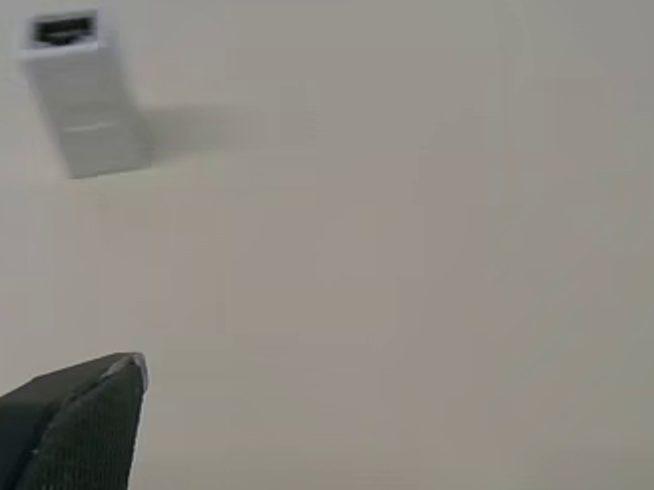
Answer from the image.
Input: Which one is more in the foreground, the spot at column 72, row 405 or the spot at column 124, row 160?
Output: spot at column 72, row 405
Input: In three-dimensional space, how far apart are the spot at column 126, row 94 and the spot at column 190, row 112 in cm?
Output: 2.7
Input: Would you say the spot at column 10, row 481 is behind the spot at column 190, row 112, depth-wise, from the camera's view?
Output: nope
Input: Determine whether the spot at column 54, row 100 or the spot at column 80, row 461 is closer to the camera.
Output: spot at column 80, row 461
